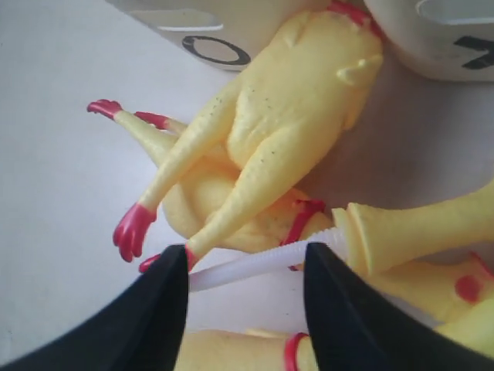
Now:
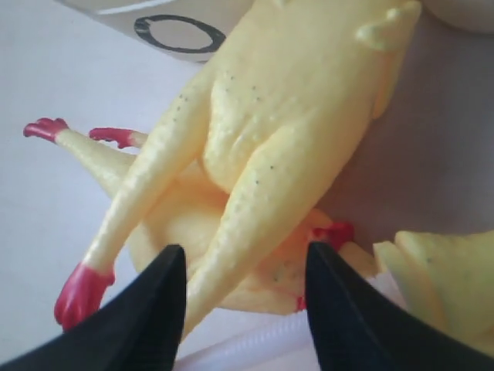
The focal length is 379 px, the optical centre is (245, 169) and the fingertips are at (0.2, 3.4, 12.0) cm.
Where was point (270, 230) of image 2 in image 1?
[267, 193]
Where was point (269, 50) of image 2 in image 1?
[279, 75]
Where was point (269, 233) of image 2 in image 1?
[266, 194]
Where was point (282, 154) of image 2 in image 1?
[280, 145]
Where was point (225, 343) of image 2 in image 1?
[228, 264]
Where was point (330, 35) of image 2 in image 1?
[320, 71]
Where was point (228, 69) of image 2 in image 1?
[251, 84]
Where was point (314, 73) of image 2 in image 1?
[307, 95]
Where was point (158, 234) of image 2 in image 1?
[188, 191]
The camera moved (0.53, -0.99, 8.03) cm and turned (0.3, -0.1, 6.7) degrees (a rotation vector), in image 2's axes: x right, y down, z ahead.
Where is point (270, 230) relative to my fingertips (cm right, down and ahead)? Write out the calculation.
Same point in image 1: (267, 193)
Lens distortion: small
Without the rotation = (267, 193) rotated by (-0.3, 0.1, -6.7) degrees = (270, 192)
Parallax in y = 192 - 230 = -38 px
Pixels from centre = 192 - 169 = 23 px
Depth = (focal length × move down - pixels from centre × move ahead) / parallax = (379 × (-0.99) - 23 × 8.03) / (-38) = (-375.21 - 184.69) / (-38) = -559.9 / (-38) = 14.7 cm
Right of the camera = (x - centre x) × depth / focal length = (270 - 245) × 14.7 / 379 = 1.0 cm
Down from the camera = (y - centre y) × depth / focal length = (230 - 169) × 14.7 / 379 = 2.4 cm
From the fingertips = (right, down, depth) - fingertips = (1.0, 2.4, 14.7) - (0.2, 3.4, 12.0) = (0.8, -1.0, 2.7) cm
Between the fingers? no
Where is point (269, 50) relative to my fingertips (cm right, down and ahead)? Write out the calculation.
Same point in image 1: (279, 75)
Lens distortion: small
Without the rotation = (279, 75) rotated by (-0.3, 0.1, -6.7) degrees = (269, 74)
Parallax in y = 74 - 50 = 24 px
Pixels from centre = 74 - 169 = -95 px
Depth = (focal length × move down - pixels from centre × move ahead) / parallax = (379 × (-0.99) - (-95) × 8.03) / 24 = (-375.21 - (-762.85)) / 24 = 387.64 / 24 = 16.2 cm
Right of the camera = (x - centre x) × depth / focal length = (269 - 245) × 16.2 / 379 = 1.0 cm
Down from the camera = (y - centre y) × depth / focal length = (50 - 169) × 16.2 / 379 = -5.1 cm
From the fingertips = (right, down, depth) - fingertips = (1.0, -5.1, 16.2) - (0.2, 3.4, 12.0) = (0.8, -8.5, 4.2) cm
Between the fingers? no
